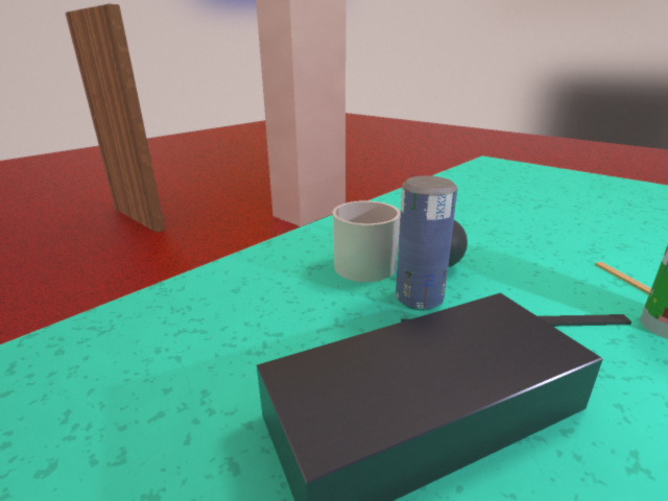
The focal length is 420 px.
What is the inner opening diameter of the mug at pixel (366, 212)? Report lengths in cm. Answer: About 7.5 centimeters.
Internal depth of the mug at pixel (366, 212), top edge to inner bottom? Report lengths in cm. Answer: About 7.1 centimeters.
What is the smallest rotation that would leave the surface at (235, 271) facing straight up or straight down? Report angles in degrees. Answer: About 0 degrees.
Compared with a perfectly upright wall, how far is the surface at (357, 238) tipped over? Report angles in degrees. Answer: About 1 degree.
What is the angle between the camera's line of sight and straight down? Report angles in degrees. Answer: About 64 degrees.
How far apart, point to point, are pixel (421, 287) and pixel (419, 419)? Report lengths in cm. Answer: About 19.2 centimeters.
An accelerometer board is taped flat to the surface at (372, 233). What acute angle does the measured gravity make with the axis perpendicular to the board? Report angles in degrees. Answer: About 90 degrees.
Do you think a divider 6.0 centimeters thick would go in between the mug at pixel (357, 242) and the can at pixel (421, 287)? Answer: No.
